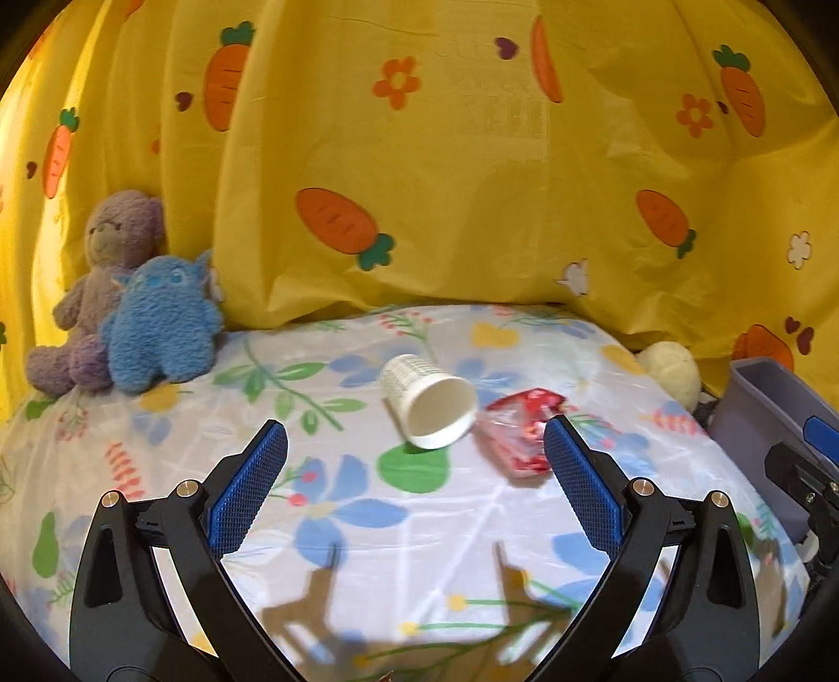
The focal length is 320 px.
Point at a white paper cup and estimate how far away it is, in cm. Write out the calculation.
Position in the image: (435, 406)
Endpoints: (395, 413), (465, 380)
Span in the image = √((465 − 395)² + (413 − 380)²) = 77 px
Physical span ≈ 6.2 cm
Depth = focal length × physical span / span in the image = 320 × 6.2 / 77 = 25.8 cm
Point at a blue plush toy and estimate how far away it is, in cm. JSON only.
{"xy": [164, 325], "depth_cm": 31.4}
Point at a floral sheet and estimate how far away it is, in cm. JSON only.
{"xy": [459, 572], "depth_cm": 15.8}
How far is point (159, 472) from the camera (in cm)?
20.3
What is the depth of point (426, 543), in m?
0.179
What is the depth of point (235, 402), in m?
0.304
